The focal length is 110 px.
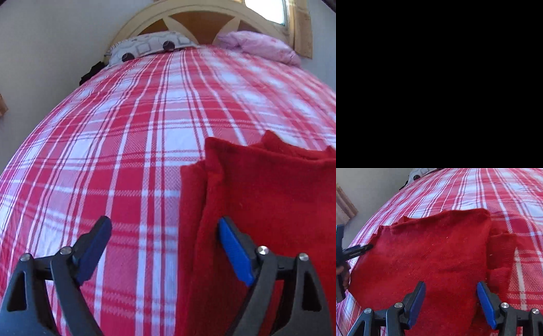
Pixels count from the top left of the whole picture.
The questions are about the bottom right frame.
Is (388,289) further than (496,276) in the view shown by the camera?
Yes

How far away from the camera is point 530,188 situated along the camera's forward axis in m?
0.220

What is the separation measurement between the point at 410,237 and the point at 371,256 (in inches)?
5.41

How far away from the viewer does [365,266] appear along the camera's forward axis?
0.251 metres

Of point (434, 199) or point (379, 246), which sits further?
point (434, 199)

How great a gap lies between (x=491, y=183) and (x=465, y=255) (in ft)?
1.115

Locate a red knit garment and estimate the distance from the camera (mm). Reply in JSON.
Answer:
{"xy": [431, 256], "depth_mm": 180}

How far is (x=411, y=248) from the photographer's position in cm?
21.8

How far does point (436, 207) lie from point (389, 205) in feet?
1.829

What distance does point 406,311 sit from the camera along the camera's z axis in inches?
2.76

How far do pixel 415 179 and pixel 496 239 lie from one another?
1.187 meters

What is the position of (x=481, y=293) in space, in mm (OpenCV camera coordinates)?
(39, 40, 95)

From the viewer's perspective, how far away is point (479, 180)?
1.194 ft

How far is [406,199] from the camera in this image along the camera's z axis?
571 mm

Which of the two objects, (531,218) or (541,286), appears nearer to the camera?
(541,286)

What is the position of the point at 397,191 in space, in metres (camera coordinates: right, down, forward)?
(-0.837, -1.175, 1.818)

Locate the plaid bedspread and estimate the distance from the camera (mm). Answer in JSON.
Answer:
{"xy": [540, 220], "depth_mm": 144}

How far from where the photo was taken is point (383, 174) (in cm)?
148.7
